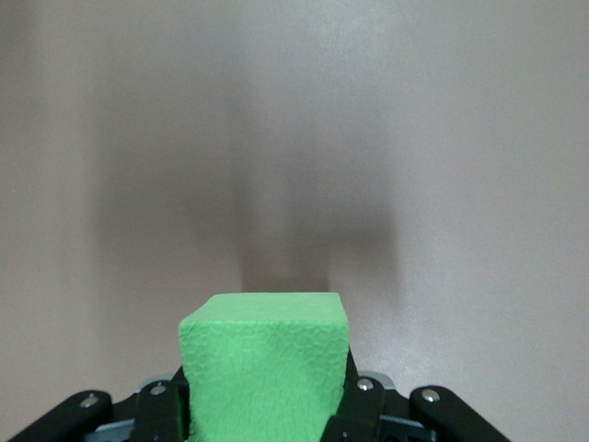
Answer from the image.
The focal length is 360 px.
Query: What's the spatial distance between pixel (439,393) and the green block at (267,369)? Answer in a sentence.
Result: In the real scene, pixel (439,393) and the green block at (267,369) are separated by 5.4 cm, point to point.
Query: For the green block at (267,369) and pixel (245,164), which is farther from the camera? Answer in a sentence.
Result: Of the green block at (267,369) and pixel (245,164), the one sitting further away is pixel (245,164).
Query: Determine the distance from pixel (245,164) to pixel (82,170). Answer in a sentence.
Result: The actual distance between pixel (245,164) and pixel (82,170) is close to 13.7 cm.
Query: At what distance from the camera does pixel (82,170) appear? Answer in a sentence.
Result: In this image, the depth of pixel (82,170) is roughly 28.6 cm.
Query: Depth-wise, how much farther is pixel (375,329) than pixel (439,393)? Answer in a sentence.
Result: Behind pixel (439,393), at a greater camera distance, sits pixel (375,329), by 13.6 cm.
Query: At what distance from the camera does pixel (320,361) appear? Tell me briefly.
Result: The depth of pixel (320,361) is 11.9 cm.
Query: From the camera, how far is pixel (342,282)? Tell me briefly.
Result: Pixel (342,282) sits 24.7 cm from the camera.
